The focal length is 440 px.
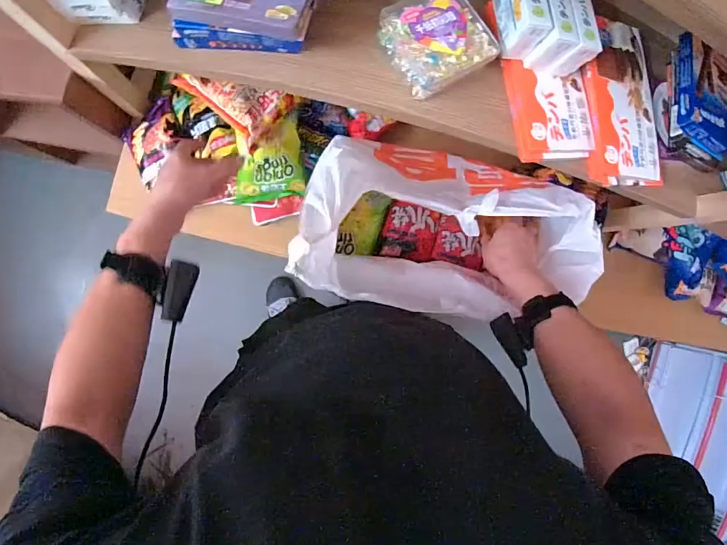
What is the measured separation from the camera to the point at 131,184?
73.1cm

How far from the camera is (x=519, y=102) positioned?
0.474m

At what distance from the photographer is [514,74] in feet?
1.553

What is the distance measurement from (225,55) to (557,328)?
0.499 metres

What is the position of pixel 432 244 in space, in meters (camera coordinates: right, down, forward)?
(0.114, -0.046, 0.723)

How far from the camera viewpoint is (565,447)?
1.661ft

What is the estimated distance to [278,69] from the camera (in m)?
0.461

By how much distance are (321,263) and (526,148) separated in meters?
0.285

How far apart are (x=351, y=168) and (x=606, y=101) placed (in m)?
0.331

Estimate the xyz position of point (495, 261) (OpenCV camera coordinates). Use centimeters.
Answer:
(18.1, -1.4, 58.4)

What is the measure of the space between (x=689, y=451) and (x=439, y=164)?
209.9 centimetres

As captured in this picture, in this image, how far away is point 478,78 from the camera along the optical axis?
487mm

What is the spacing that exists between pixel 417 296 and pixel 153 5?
1.733 ft

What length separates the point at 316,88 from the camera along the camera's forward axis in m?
0.469

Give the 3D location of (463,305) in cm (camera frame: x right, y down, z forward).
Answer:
(13.0, 4.3, 56.3)

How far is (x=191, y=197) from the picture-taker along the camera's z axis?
48.6 cm

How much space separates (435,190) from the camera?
0.572 meters
